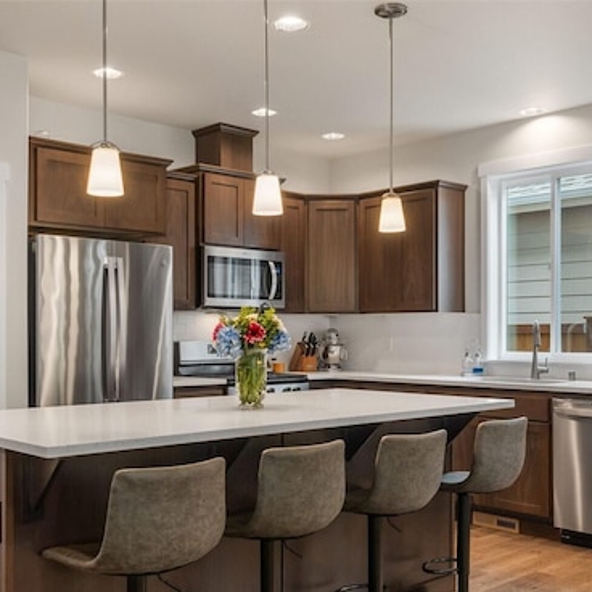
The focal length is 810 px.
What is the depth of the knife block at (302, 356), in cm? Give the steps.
Edge pixels: (303, 341), (303, 372)
Physical span: about 26.2 cm
Span in the image = 372 - 341 = 31 px
Depth = focal length * physical span / span in the image = 810 * 26.2 / 31 = 684.6 cm
